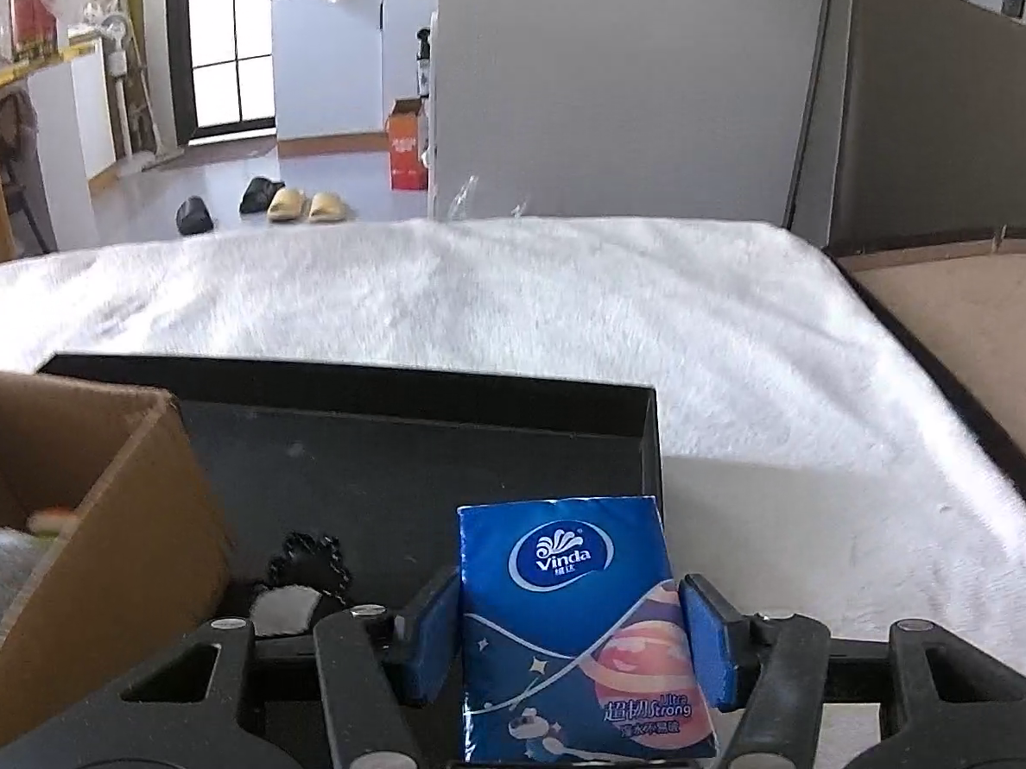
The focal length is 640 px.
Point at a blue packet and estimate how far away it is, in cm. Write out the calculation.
Position in the image: (573, 620)
Edge pixels: (461, 637), (685, 625)
Span in the image = sqrt((685 - 461)^2 + (637 - 625)^2) = 224 px
True span: about 4.0 cm
Distance from the camera = focal length * true span / span in the image = 640 * 4.0 / 224 = 11.4 cm
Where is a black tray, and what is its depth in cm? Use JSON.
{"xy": [371, 456], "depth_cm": 30.5}
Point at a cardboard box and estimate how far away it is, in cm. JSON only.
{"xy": [405, 122], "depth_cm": 175.5}
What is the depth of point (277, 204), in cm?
165.3
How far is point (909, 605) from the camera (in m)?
0.243
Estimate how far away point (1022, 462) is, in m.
0.312
